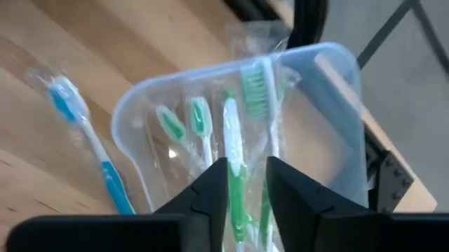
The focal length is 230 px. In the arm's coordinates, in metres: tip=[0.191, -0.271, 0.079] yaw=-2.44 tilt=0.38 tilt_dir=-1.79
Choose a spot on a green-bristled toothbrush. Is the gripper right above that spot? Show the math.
Green-bristled toothbrush: at (231, 121)
Going straight down, the gripper lands at: (216, 139)
Offset right in the picture ≈ 0.009 m
Offset up in the picture ≈ 0.014 m
Picture right, in the arm's axes = (cos(yaw), sin(yaw)) = (cos(-2.44), sin(-2.44)) = (-0.764, -0.645)
Picture up, in the arm's axes = (-sin(yaw), cos(yaw)) = (0.645, -0.764)
Move = offset right × picture right + offset up × picture up = 0.009 × (-0.764, -0.645) + 0.014 × (0.645, -0.764) = (0.002, -0.017) m
New position = tip + move = (0.191, -0.271) + (0.002, -0.017) = (0.193, -0.288) m
Distance to move = √(0.002² + (-0.017)²) = 0.017 m
Lined up (within 0.02 m)? 0.017 < 0.02, so yes
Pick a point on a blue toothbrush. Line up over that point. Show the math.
Blue toothbrush: at (67, 101)
Going straight down, the gripper lands at: (216, 139)
Offset right in the picture ≈ -0.097 m
Offset up in the picture ≈ 0.029 m
Picture right, in the arm's axes = (cos(yaw), sin(yaw)) = (cos(-2.44), sin(-2.44)) = (-0.764, -0.645)
Picture up, in the arm's axes = (-sin(yaw), cos(yaw)) = (0.645, -0.764)
Move = offset right × picture right + offset up × picture up = -0.097 × (-0.764, -0.645) + 0.029 × (0.645, -0.764) = (0.093, 0.040) m
New position = tip + move = (0.191, -0.271) + (0.093, 0.040) = (0.284, -0.231) m
Distance to move = √(0.093² + 0.040²) = 0.101 m
Lined up before moving (within 0.02 m)? 0.101 ≥ 0.02, so no
